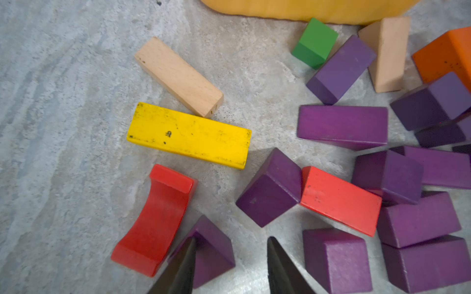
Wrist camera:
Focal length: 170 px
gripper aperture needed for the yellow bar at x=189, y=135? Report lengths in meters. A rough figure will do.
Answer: 0.03 m
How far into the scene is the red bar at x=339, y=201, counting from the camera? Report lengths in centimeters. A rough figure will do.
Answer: 12 cm
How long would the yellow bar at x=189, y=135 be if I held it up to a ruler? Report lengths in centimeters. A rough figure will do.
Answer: 9 cm
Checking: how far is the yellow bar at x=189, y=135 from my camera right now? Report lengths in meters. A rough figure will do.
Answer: 0.12 m
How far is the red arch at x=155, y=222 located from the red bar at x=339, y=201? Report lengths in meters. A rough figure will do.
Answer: 0.13 m
